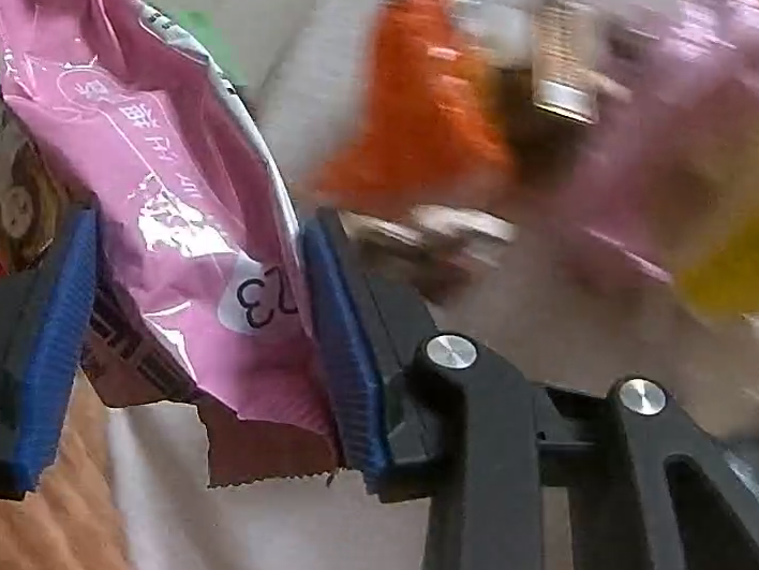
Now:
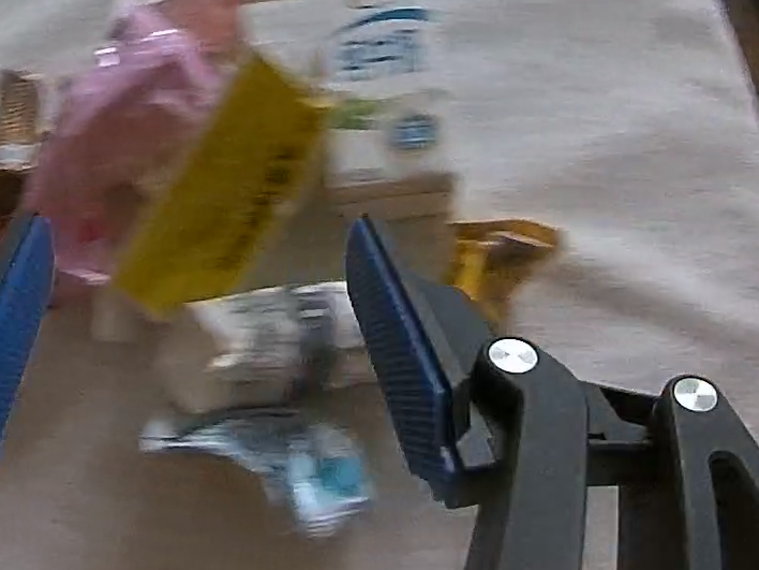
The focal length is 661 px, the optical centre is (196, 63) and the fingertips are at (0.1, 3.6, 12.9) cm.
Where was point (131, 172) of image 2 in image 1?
[697, 151]
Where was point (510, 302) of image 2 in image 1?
out of view
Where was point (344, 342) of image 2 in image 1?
out of view
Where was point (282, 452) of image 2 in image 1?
out of view
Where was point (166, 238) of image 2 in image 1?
[739, 241]
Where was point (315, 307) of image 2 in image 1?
out of view
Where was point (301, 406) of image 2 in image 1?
out of view
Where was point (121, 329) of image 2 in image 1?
[659, 328]
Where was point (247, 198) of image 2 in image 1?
out of view
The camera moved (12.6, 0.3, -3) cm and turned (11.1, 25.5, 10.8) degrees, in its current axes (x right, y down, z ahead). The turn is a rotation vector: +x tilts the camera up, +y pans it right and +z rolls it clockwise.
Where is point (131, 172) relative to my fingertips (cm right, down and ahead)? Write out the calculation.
In image 1: (697, 151)
Lens distortion: too large to triangulate
Depth ≈ 28.3 cm
Right of the camera = (x − centre x) × depth ÷ focal length = (131 − 196) × 28.3 ÷ 661 = -2.8 cm
Down from the camera = (y − centre y) × depth ÷ focal length = (172 − 63) × 28.3 ÷ 661 = 4.7 cm
From the fingertips = (right, down, depth) − fingertips = (-2.8, 4.7, 28.3) − (0.1, 3.6, 12.9) = (-2.9, 1.1, 15.4) cm
If I closed now, would that point be between the fingertips? no
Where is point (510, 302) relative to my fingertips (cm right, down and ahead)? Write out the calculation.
In image 1: out of view, so can't triangulate
Depth ≈ 23.3 cm
Right of the camera ≈ 12.7 cm
Down from the camera ≈ 9.6 cm
From the fingertips = (right, down, depth) − fingertips = (12.7, 9.6, 23.3) − (0.1, 3.6, 12.9) = (12.6, 6.0, 10.4) cm
If I closed now, would that point be between the fingertips? no
